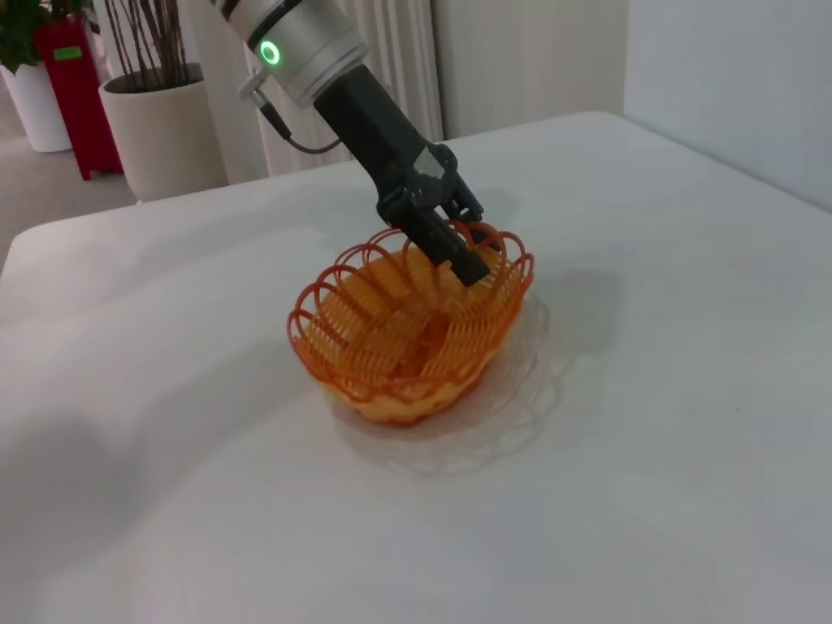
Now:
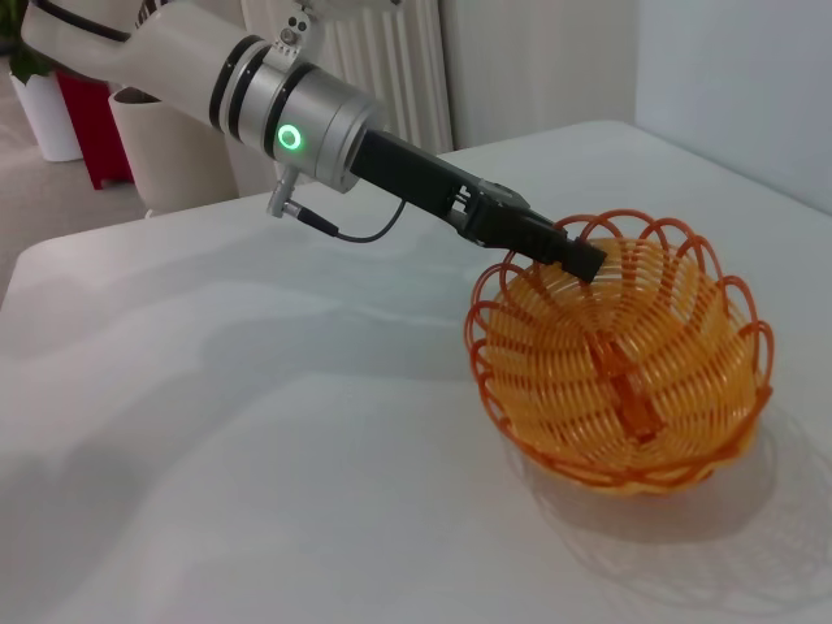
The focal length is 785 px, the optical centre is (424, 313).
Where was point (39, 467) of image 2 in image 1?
[43, 435]
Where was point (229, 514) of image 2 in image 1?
[230, 478]
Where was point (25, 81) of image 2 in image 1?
[14, 70]
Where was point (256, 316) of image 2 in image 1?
[253, 295]
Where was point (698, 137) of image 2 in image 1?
[686, 126]
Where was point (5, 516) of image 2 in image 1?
[10, 481]
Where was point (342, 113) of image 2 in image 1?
moved
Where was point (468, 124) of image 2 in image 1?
[459, 117]
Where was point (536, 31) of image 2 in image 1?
[527, 25]
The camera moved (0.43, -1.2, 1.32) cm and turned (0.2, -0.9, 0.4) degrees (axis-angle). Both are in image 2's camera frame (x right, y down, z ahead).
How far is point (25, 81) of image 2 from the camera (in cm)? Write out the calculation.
Same point in image 1: (14, 70)
Lens distortion: small
Corrected for the turn = (14, 70) rotated by (-0.2, 0.9, -0.4) degrees = (28, 78)
Parallax in x = 28 − 25 = 3 px, too small to triangulate
Estimated depth ≈ 275.5 cm
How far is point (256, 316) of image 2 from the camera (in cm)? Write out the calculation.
Same point in image 1: (253, 295)
Lens distortion: small
Corrected for the turn = (253, 295) rotated by (-0.2, 0.9, -0.4) degrees = (266, 299)
Parallax in y = 299 − 316 = -17 px
Pixels from centre = 299 − 313 = -14 px
Depth = (focal length × move down − pixels from centre × move ahead) ÷ parallax = (785 × (-1.2) − (-14) × 1.32) ÷ (-17) = (-942 − (-18.48)) ÷ (-17) = -923.52 ÷ (-17) = 54.3 cm
